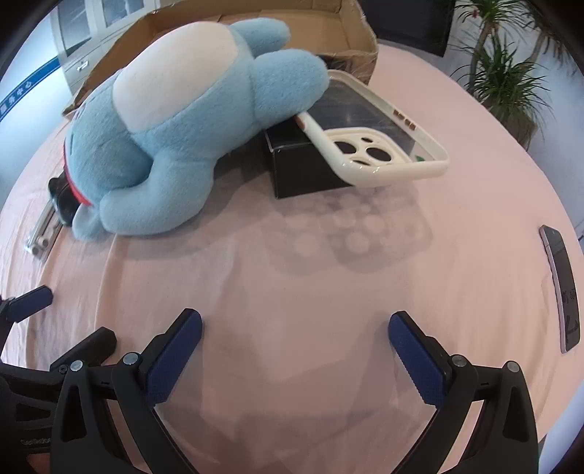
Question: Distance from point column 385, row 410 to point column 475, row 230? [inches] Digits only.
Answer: 6.7

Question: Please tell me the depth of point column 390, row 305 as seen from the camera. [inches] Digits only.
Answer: 5.1

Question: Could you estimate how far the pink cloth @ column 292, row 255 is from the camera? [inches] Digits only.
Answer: 5.7

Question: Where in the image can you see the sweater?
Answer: not in view

